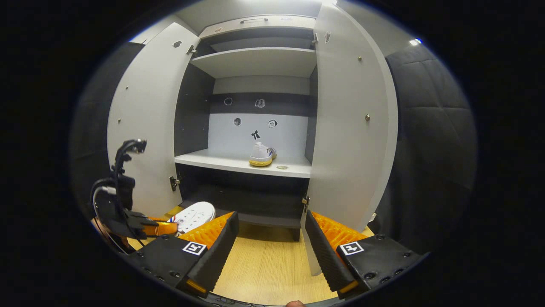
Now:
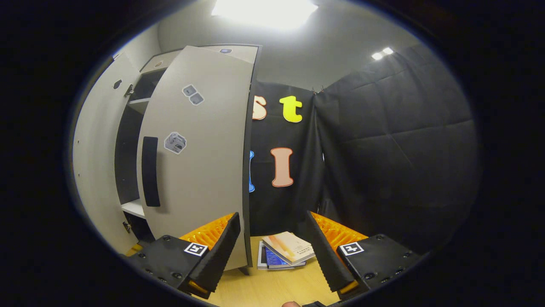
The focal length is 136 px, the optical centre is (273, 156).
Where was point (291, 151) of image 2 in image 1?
hidden
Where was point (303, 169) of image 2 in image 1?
hidden
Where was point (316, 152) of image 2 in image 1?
hidden
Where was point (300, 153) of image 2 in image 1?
hidden
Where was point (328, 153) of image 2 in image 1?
hidden
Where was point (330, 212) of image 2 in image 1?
hidden
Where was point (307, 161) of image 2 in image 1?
hidden
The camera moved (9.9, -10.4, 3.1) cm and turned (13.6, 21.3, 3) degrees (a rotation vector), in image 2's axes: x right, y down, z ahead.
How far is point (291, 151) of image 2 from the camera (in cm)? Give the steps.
Match in image 1: hidden, so can't triangulate
Depth by eye ≈ 101.3 cm
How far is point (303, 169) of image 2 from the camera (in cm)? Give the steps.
Match in image 1: hidden, so can't triangulate
Depth by eye ≈ 102.9 cm
